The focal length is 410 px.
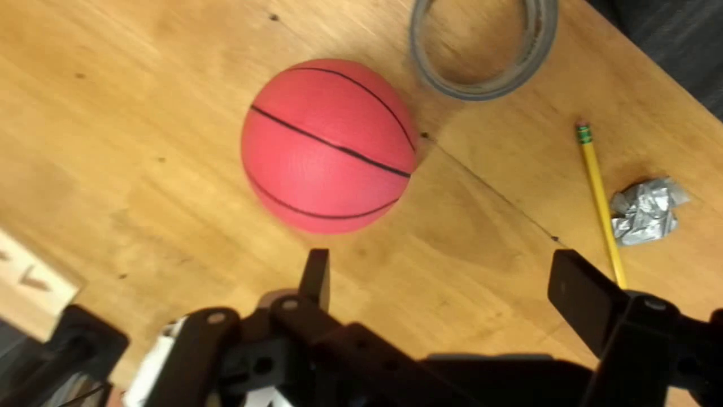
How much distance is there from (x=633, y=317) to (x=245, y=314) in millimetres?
383

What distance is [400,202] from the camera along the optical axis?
1.197 feet

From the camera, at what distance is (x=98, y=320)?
45.3cm

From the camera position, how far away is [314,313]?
0.112 metres

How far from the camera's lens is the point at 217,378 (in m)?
0.090

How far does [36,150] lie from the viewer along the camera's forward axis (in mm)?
388

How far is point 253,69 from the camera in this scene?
1.107 feet

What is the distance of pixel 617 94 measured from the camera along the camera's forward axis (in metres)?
0.312

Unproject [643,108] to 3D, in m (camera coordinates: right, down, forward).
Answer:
(0.211, -0.073, 0.313)

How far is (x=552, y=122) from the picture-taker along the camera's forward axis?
0.325 metres

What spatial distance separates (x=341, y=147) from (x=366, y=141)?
0.052ft

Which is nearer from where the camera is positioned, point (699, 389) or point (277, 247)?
point (699, 389)

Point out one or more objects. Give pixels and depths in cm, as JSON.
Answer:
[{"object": "basketball", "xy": [329, 145], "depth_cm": 23.3}, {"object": "tape roll", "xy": [486, 90], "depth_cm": 28.0}, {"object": "pencil", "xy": [602, 208], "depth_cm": 33.8}]

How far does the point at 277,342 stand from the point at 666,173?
0.347m

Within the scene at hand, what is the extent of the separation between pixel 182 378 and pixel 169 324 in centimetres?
40.9

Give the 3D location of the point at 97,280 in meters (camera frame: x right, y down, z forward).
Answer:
(-0.280, 0.078, 0.436)

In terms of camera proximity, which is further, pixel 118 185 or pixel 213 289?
pixel 213 289

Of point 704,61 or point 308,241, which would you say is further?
point 704,61
